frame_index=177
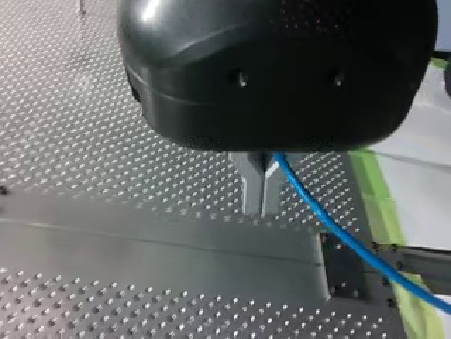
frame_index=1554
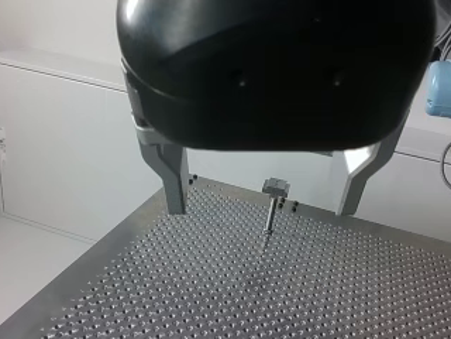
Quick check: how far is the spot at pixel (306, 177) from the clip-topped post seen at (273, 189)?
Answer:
26.7 in
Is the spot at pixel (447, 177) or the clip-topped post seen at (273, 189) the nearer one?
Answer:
The clip-topped post seen at (273, 189)
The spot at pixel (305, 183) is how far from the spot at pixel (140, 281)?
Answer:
34.6 in
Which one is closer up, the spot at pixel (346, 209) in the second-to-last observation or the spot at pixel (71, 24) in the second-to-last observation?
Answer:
The spot at pixel (346, 209) in the second-to-last observation
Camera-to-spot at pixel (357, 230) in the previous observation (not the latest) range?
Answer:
24.2 in
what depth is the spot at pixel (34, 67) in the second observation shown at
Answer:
62.3 in
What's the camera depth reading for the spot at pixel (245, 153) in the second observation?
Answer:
57.1 in
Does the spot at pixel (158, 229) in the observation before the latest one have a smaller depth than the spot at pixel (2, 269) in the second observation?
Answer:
Yes
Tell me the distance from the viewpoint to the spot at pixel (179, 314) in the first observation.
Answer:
18.5 in
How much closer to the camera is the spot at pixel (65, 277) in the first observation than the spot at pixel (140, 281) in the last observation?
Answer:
6.3 in
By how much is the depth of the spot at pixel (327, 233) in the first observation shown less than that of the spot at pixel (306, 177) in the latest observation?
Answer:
32.0 in
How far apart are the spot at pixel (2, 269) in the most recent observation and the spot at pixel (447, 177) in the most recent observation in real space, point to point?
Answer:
61.7 in
